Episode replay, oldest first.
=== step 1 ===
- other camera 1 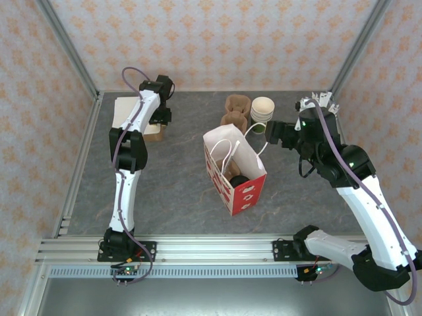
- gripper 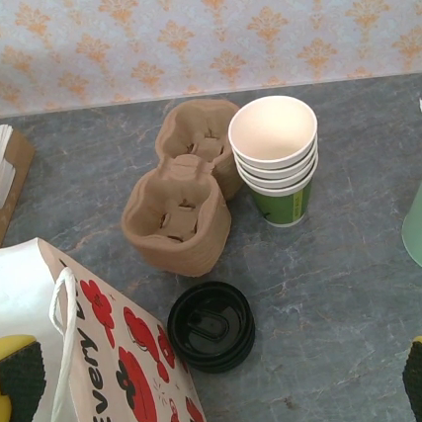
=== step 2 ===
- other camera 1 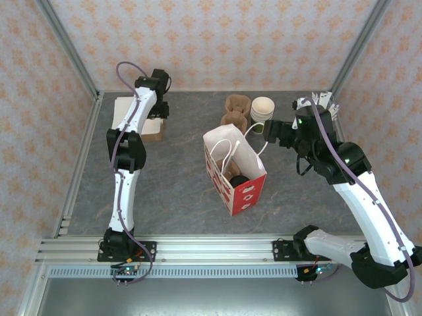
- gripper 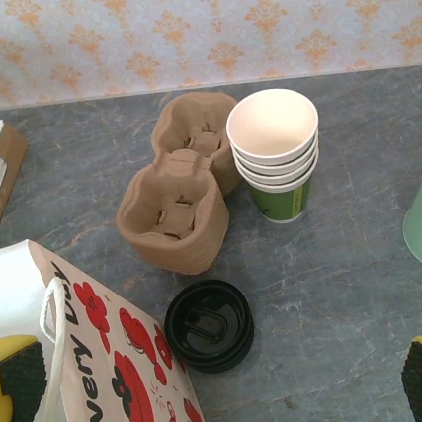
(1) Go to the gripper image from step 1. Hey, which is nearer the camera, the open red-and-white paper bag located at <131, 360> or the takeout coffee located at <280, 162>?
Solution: That's the open red-and-white paper bag.
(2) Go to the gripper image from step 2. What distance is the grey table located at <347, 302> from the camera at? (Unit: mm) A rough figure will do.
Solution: Estimated at 432mm.
